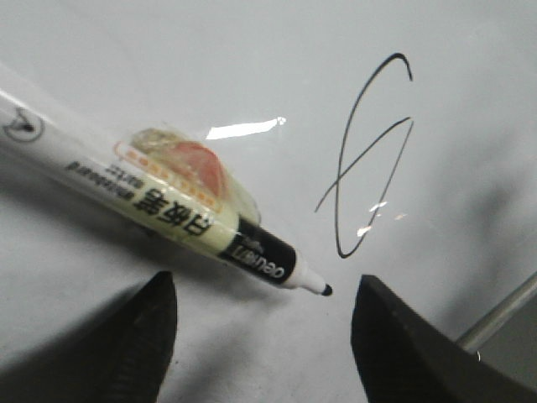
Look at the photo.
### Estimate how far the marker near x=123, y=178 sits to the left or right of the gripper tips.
Left: 34 millimetres.

